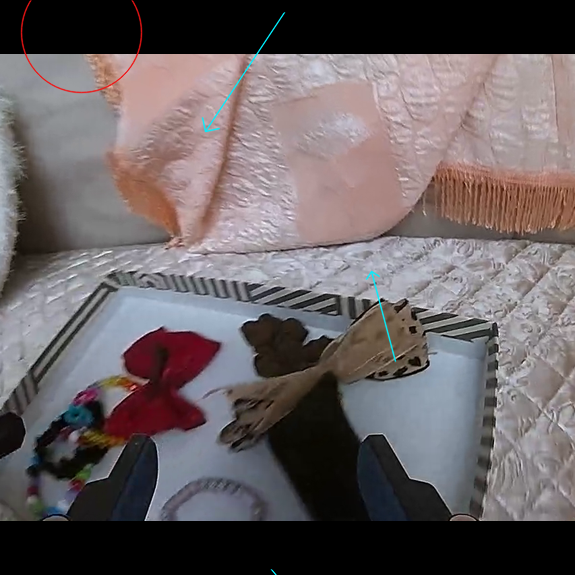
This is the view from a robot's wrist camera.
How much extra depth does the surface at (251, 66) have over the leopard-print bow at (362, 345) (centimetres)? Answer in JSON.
{"answer_cm": 9.0}

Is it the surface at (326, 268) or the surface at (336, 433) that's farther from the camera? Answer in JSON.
{"answer": "surface at (326, 268)"}

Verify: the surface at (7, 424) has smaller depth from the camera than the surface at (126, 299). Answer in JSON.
{"answer": true}

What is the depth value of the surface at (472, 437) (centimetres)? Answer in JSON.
{"answer_cm": 22.0}

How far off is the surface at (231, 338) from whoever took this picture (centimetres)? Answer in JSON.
{"answer_cm": 32.3}

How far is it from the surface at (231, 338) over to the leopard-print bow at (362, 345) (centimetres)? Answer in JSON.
{"answer_cm": 11.7}

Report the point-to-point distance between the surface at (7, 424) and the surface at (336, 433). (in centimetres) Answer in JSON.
{"answer_cm": 16.4}

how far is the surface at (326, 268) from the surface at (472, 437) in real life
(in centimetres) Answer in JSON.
{"answer_cm": 20.6}

